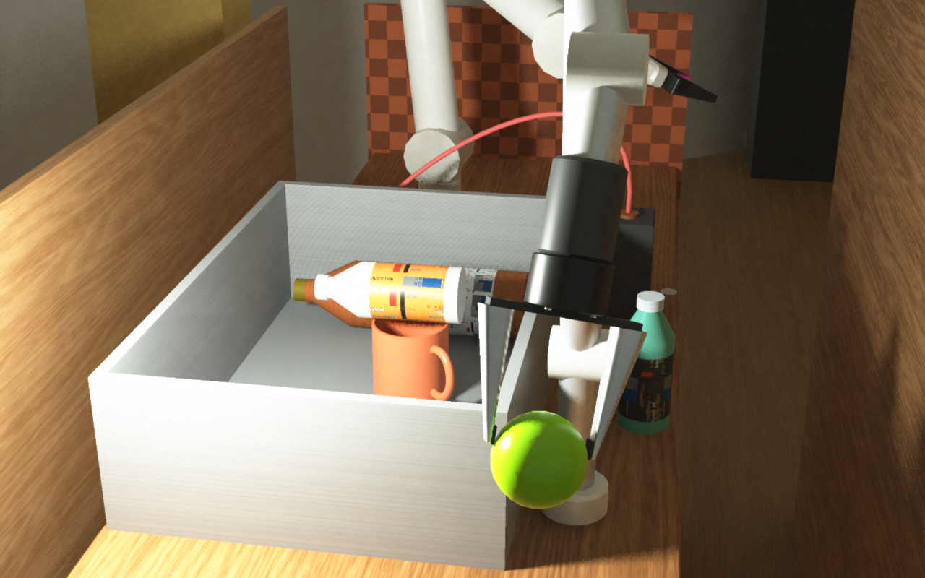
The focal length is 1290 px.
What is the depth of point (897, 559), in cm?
161.6
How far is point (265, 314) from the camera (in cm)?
170.0
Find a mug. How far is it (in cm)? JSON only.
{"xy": [412, 360], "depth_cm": 146.8}
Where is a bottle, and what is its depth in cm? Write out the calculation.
Location: (650, 371)
Endpoints: (641, 433), (653, 291)
Size in pixels = √((653 - 641)² + (433 - 291)²) = 143 px
True size ≈ 16.5 cm
Distance from the camera = focal length × true size / size in pixels = 1290 × 16.5 / 143 = 148.8 cm
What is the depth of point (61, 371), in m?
1.54
